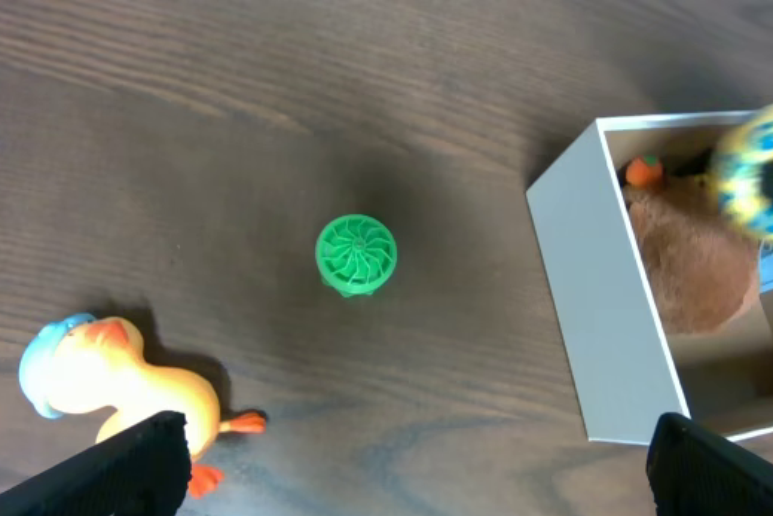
Input: Horizontally in the photo, is the path from the green round toy to the yellow duck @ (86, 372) to the right or to the left?
Output: left
Input: From what you can see, is the green round toy too wide to fit between fingers opened to 0.03 m?
Output: Yes
Input: Up or down: where is the yellow duck in the image relative to the green round toy?
Output: down
